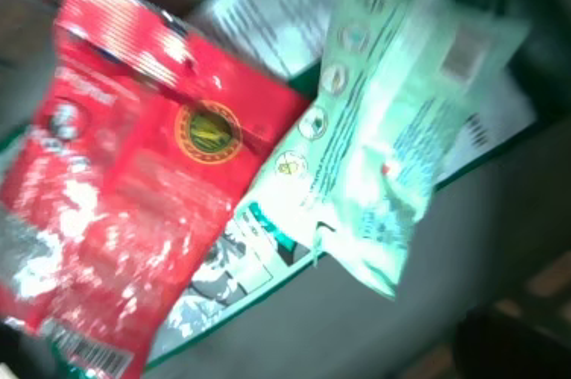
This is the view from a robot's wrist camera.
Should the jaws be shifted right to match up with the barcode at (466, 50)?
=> yes
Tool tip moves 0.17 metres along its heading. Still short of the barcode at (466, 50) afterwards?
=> no
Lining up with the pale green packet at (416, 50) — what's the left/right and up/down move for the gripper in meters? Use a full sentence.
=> Lining up the fingers on the pale green packet means moving them 0.081 metres right and 0.023 metres up.
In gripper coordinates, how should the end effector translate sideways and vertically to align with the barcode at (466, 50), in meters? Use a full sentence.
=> To center the barcode at (466, 50) on the tool axis, the gripper moves 0.103 metres right and 0.023 metres up.
